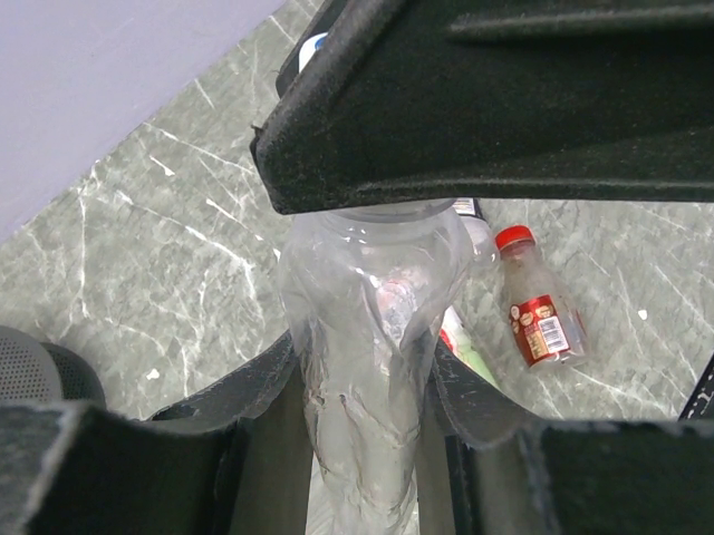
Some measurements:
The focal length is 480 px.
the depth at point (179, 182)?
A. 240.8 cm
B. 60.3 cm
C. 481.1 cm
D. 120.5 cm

B.

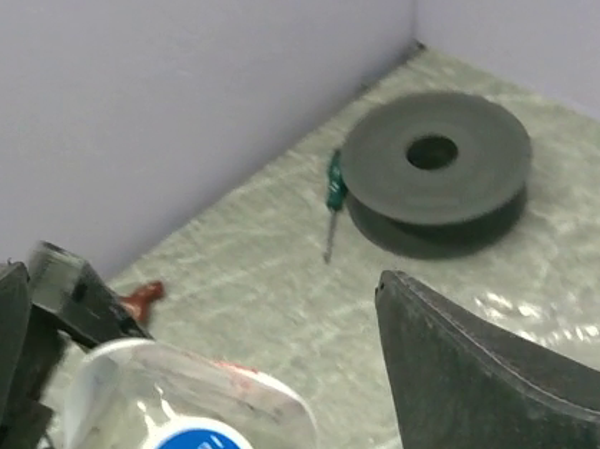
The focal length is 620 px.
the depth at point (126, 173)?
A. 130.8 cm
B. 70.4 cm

B.

